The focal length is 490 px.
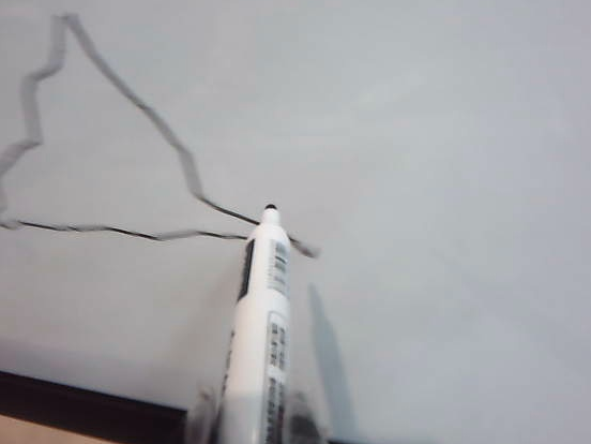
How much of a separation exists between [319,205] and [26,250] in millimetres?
234

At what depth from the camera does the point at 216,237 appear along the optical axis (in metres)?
0.29

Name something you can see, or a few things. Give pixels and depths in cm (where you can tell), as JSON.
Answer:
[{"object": "triangle", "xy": [109, 171], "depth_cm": 28.9}, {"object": "pen", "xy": [260, 342]}]

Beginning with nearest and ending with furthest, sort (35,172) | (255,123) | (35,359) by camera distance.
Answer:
(255,123) → (35,172) → (35,359)

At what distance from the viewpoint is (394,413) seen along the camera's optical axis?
0.32 m

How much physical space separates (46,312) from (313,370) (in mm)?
218

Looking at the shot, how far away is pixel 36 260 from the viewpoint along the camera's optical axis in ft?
1.17

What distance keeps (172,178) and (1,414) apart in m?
0.32

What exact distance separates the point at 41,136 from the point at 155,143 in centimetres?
8.1

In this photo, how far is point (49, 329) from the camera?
394mm

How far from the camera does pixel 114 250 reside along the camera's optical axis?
0.32 meters

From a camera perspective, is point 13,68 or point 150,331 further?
point 150,331

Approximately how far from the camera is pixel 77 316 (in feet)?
1.23

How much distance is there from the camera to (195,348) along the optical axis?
34.3cm

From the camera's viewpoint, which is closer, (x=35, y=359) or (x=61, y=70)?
(x=61, y=70)

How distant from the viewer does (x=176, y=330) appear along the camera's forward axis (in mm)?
341

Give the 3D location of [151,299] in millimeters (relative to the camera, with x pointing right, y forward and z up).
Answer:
(-98, 334, -53)

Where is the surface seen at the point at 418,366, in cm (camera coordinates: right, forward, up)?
(7.2, 28.9, -8.5)
